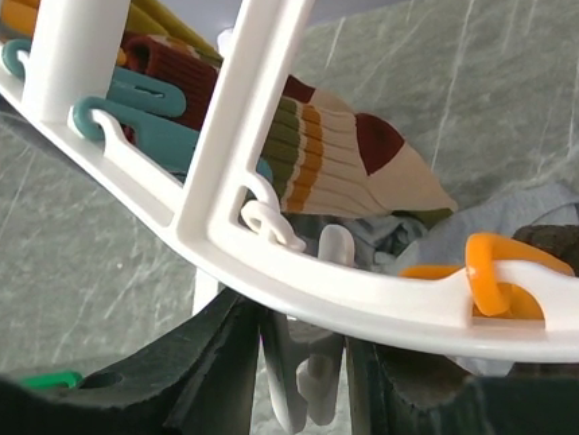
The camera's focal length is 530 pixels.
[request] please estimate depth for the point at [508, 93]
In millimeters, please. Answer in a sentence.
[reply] Its depth is about 486 millimetres.
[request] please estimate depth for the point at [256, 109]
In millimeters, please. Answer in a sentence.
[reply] Its depth is about 106 millimetres.
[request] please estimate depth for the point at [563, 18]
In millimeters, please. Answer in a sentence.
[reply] Its depth is about 477 millimetres.
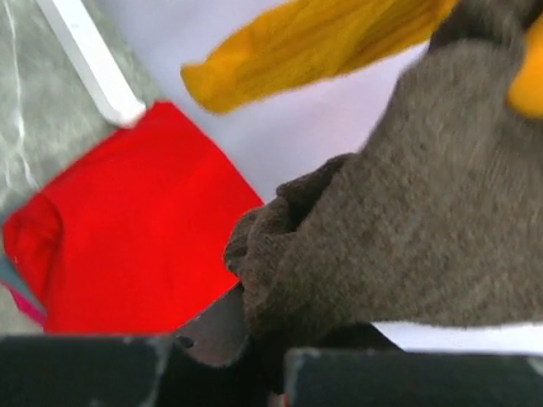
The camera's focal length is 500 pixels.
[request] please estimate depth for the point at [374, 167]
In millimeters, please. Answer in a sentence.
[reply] Its depth is about 85 millimetres.
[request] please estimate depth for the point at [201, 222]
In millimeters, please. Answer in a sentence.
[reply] Its depth is about 433 millimetres.
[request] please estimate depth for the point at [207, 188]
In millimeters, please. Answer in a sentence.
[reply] Its depth is about 446 millimetres.
